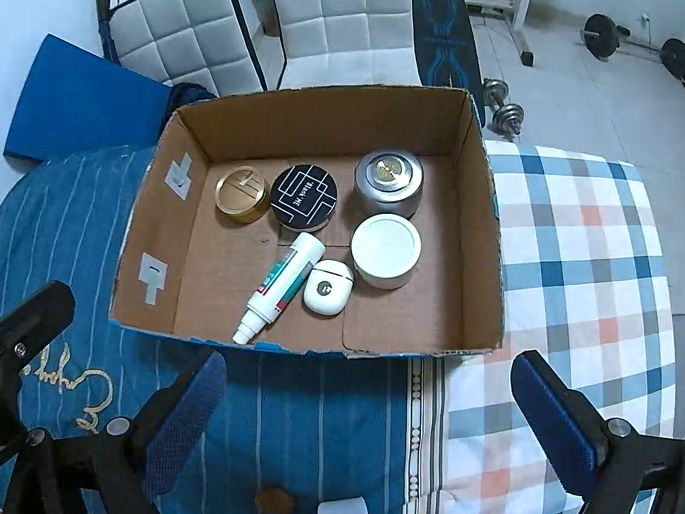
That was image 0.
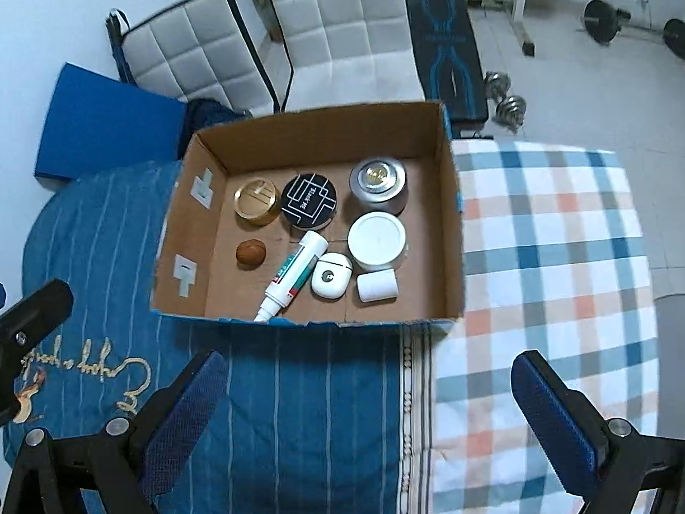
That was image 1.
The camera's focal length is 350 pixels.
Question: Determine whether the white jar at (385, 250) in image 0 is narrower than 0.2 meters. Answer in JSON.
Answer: {"value": true}

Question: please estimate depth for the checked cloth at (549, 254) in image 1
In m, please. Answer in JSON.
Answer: {"value_m": 0.427}

